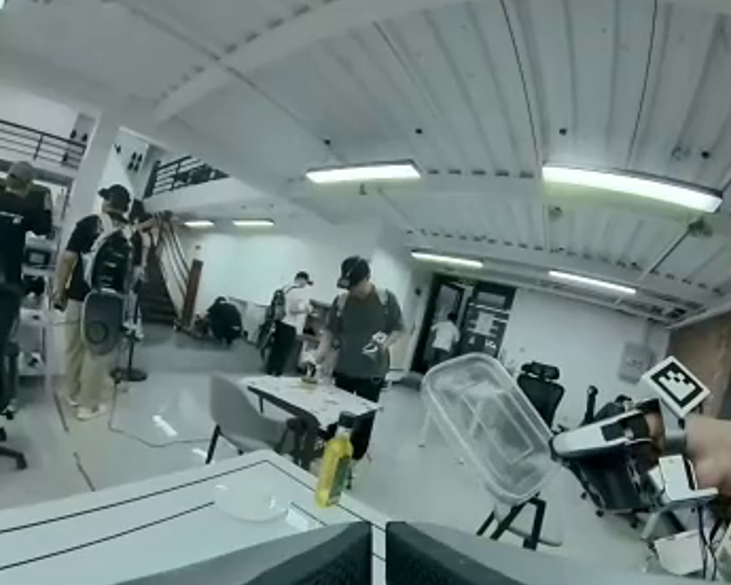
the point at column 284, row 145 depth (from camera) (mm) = 3813
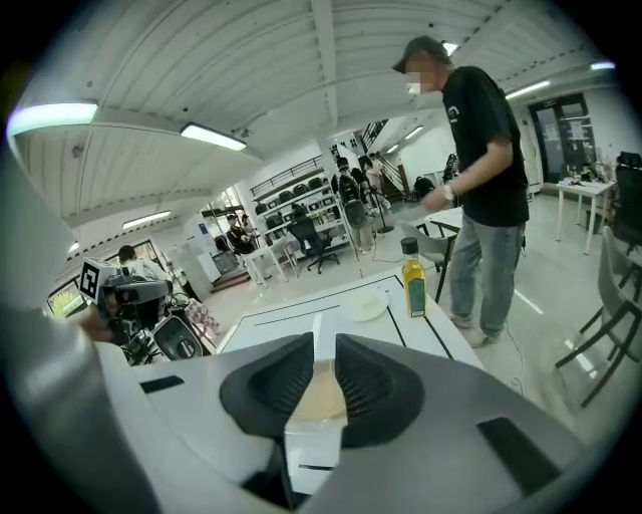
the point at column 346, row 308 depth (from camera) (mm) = 453
